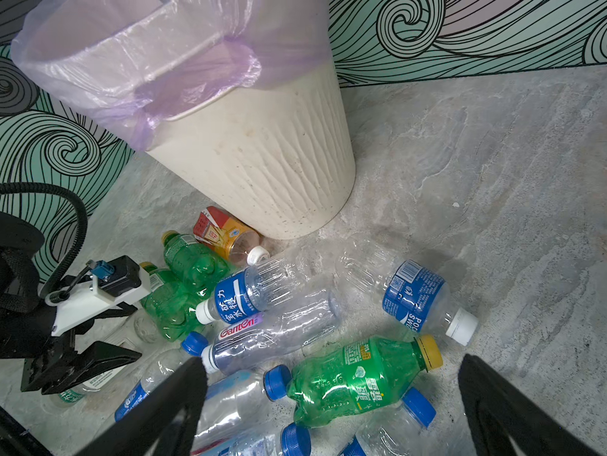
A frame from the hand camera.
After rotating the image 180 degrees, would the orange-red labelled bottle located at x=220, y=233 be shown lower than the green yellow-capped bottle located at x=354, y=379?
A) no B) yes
B) yes

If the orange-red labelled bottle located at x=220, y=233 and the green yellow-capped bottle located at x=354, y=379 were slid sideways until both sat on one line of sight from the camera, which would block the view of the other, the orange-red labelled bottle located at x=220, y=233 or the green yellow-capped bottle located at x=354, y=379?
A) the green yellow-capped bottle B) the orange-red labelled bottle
A) the green yellow-capped bottle

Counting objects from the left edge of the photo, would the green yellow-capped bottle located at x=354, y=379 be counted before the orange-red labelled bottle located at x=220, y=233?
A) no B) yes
A) no

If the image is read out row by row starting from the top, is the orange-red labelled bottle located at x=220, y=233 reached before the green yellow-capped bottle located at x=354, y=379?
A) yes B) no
A) yes

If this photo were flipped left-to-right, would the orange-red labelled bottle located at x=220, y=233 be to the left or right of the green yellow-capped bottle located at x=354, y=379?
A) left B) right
B) right

